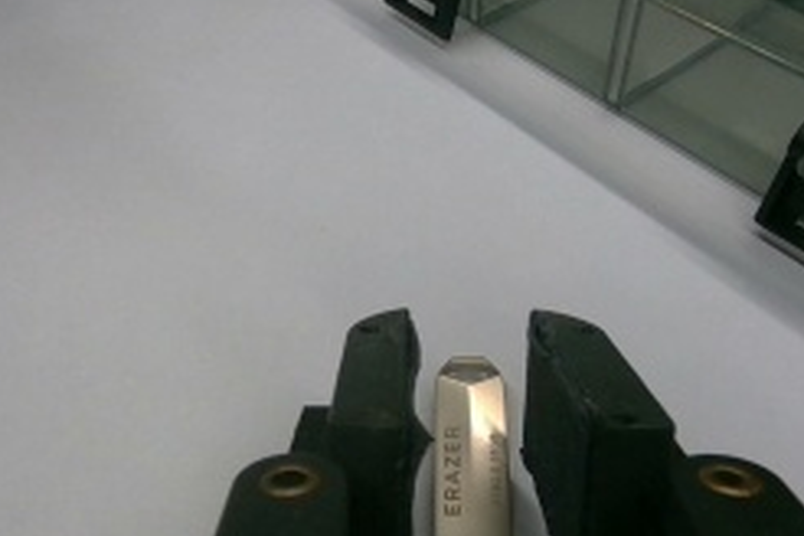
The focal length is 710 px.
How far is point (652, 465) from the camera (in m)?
0.068
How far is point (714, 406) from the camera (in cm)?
12.4
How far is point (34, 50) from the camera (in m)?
0.197
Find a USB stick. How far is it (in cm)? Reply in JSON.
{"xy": [472, 465], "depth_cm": 10.8}
